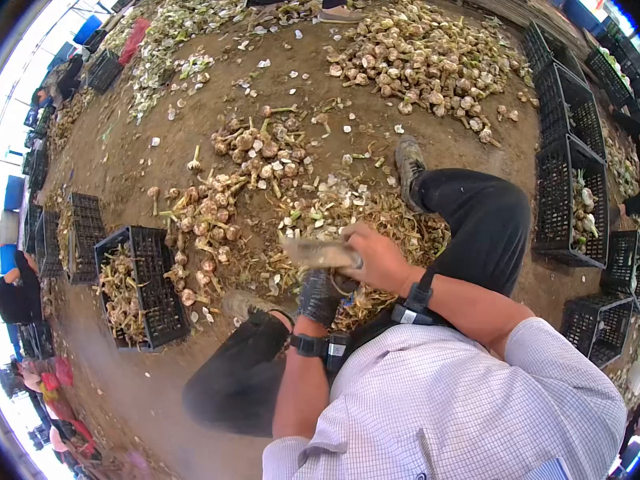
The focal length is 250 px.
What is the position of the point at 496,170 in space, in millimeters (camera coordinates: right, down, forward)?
(599, -243, 656)

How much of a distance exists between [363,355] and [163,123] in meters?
1.171

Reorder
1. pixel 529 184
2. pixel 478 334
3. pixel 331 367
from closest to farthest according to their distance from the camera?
pixel 478 334 < pixel 331 367 < pixel 529 184

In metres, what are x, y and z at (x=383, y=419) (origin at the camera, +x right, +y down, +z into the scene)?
(0.070, 0.200, 0.214)

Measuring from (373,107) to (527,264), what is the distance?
78.0 cm

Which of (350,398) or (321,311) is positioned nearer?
(350,398)

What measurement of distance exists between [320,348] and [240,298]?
16.74 inches

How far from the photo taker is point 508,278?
0.320 m

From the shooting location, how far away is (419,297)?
0.363m

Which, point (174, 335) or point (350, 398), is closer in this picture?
point (350, 398)

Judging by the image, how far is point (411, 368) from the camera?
275mm

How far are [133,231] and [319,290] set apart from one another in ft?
2.252

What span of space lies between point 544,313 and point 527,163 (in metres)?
0.561

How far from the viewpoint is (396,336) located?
36.4 cm

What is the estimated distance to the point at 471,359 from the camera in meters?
0.244

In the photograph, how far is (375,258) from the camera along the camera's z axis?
14.91 inches

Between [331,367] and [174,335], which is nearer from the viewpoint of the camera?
[331,367]

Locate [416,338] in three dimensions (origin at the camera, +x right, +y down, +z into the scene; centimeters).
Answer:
(15.0, 15.3, 34.0)

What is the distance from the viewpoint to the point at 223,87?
0.829 metres

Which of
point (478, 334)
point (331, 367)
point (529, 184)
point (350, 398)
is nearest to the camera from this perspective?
point (350, 398)

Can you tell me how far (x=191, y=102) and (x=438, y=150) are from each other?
3.353 ft

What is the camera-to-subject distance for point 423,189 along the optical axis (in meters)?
0.601

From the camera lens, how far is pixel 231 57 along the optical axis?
0.826 m
